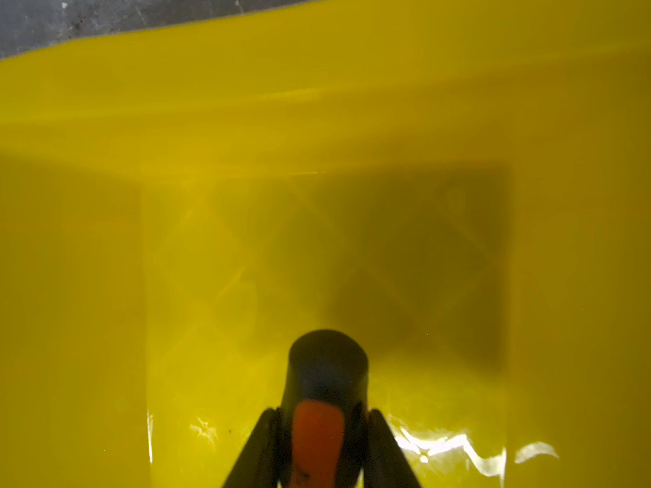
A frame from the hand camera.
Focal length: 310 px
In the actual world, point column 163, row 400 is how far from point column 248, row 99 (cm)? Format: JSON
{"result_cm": 14}
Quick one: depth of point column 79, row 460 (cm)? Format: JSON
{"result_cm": 12}
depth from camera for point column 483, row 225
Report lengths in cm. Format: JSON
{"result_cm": 11}
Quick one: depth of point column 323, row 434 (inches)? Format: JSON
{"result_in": 3}
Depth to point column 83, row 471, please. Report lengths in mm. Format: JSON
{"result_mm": 116}
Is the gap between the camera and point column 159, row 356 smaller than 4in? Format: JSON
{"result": false}
